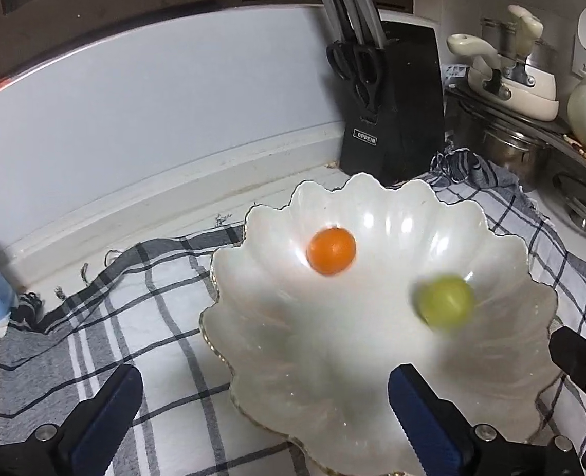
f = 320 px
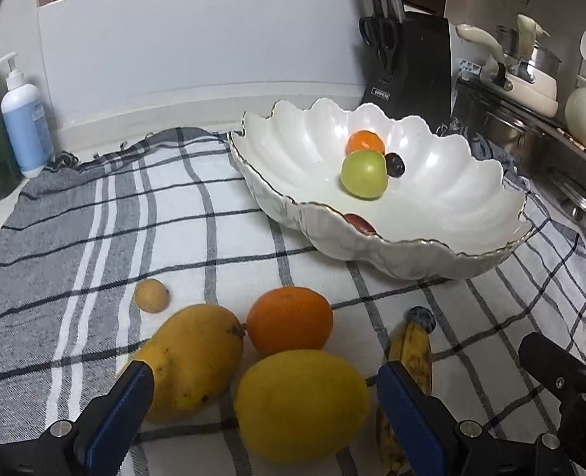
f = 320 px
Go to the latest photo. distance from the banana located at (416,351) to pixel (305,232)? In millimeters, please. 103 mm
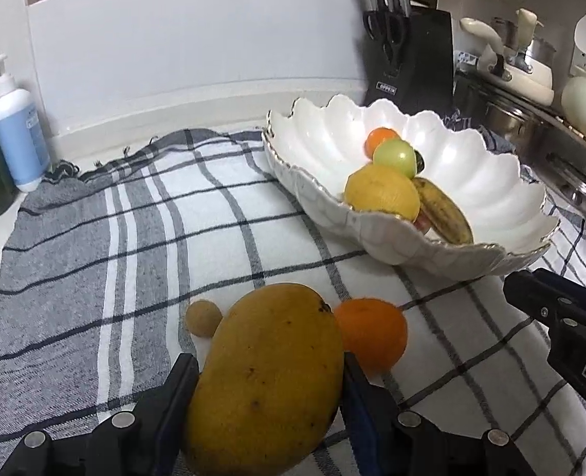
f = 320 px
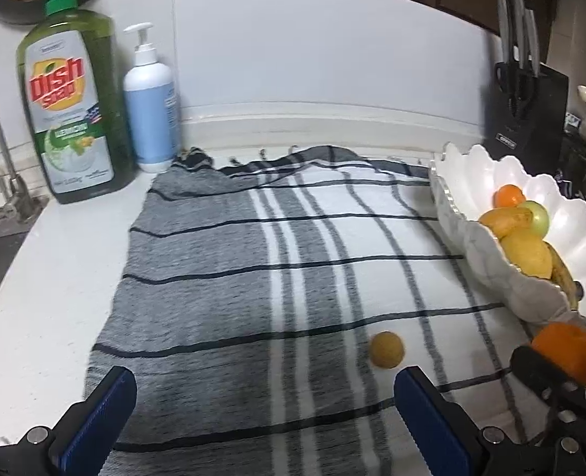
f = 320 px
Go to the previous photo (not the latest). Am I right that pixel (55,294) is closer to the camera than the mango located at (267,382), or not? No
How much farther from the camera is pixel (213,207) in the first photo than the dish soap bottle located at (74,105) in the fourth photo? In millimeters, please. 171 mm
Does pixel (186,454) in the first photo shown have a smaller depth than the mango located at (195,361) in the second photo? No
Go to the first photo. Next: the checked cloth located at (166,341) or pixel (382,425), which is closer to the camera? Pixel (382,425)
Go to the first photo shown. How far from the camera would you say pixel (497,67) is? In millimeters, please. 349 mm
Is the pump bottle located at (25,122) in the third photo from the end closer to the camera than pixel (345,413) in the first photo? No
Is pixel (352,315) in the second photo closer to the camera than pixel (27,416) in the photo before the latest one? No
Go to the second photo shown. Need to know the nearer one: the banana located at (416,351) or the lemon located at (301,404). The lemon
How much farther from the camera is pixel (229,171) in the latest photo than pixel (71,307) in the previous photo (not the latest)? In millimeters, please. 165 mm
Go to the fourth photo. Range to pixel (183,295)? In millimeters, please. 211 mm
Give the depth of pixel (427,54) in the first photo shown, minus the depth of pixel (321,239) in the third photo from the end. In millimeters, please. 130 mm
